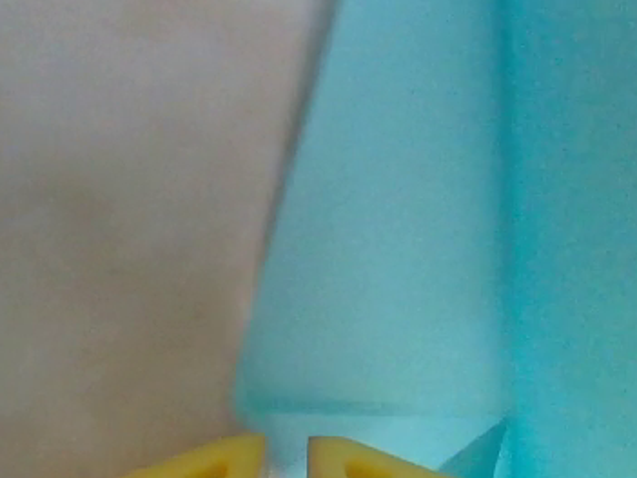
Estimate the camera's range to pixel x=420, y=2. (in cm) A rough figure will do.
9
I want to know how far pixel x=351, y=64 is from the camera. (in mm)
91
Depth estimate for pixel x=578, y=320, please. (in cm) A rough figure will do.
10
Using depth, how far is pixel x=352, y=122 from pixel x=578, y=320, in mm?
43
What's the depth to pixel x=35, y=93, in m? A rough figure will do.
0.07
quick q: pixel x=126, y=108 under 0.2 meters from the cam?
yes
